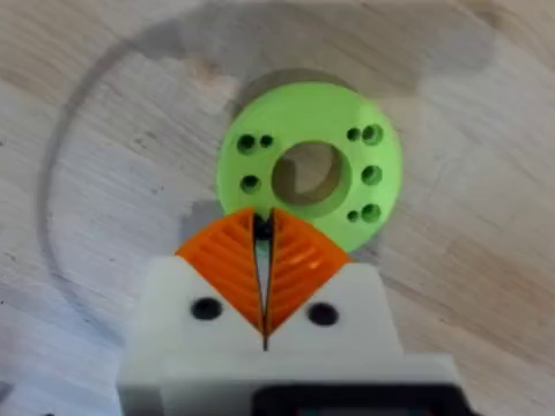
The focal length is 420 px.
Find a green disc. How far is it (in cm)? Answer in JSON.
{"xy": [306, 111], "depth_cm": 20.1}
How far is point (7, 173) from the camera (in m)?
0.209
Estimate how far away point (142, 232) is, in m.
0.223
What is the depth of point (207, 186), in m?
0.217
